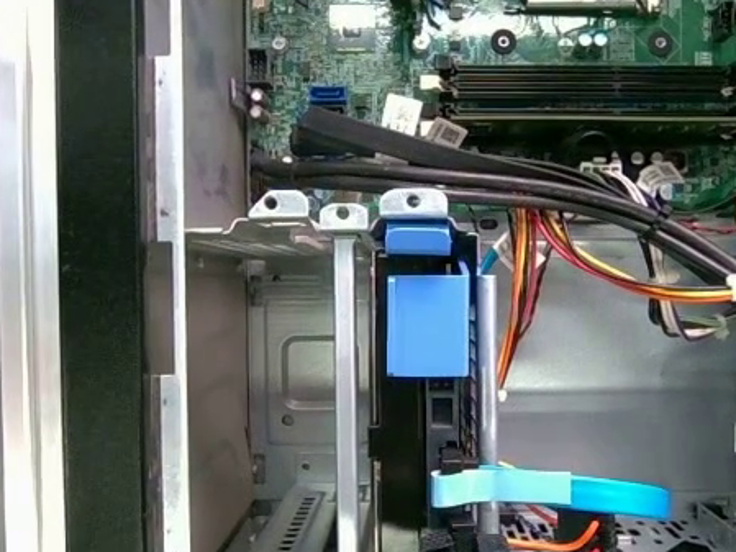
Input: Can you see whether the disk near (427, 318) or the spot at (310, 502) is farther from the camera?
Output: spot at (310, 502)
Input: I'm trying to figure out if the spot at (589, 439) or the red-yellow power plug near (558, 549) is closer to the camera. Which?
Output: red-yellow power plug near (558, 549)
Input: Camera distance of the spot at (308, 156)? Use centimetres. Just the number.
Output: 28.6
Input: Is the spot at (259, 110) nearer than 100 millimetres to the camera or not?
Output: no
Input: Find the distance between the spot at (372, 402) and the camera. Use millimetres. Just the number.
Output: 171
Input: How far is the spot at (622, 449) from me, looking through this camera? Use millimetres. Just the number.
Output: 311
